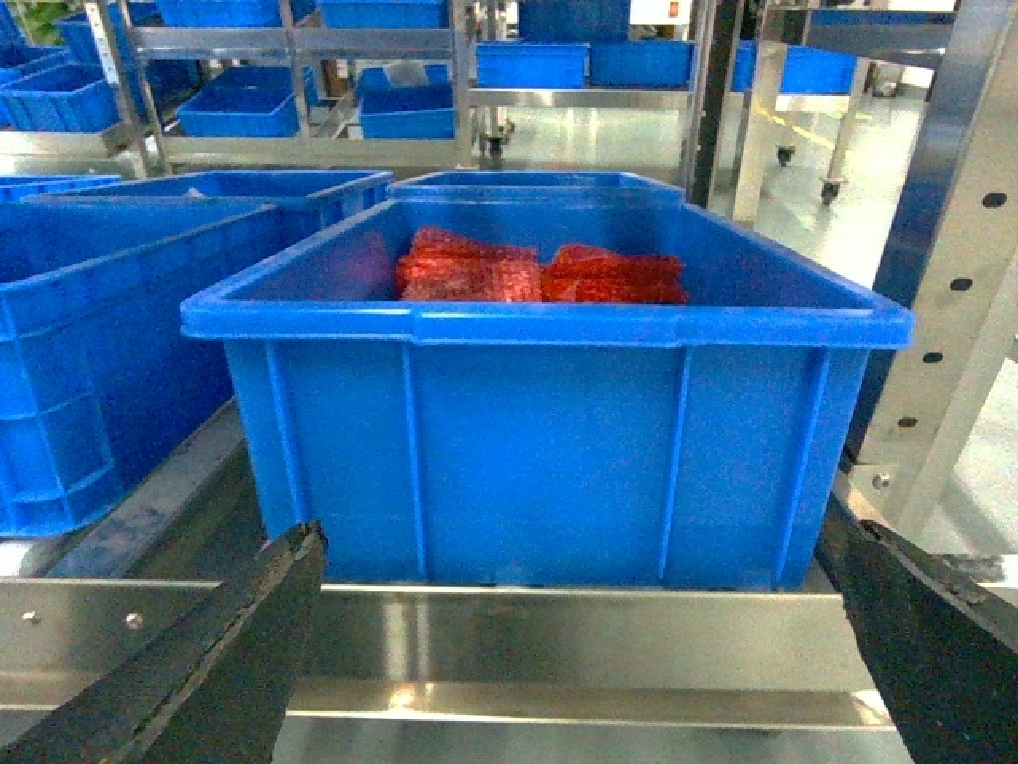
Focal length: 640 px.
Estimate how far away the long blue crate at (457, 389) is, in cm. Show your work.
True size ~ 30.9 cm
Edges: (236, 386), (855, 396)
Size in the image = sqrt((855 - 236)**2 + (396 - 386)**2) = 619 px
Depth = focal length * true size / size in the image = 640 * 30.9 / 619 = 31.9 cm
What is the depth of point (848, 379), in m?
0.31
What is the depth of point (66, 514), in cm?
40.2
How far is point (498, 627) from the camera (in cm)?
34.2
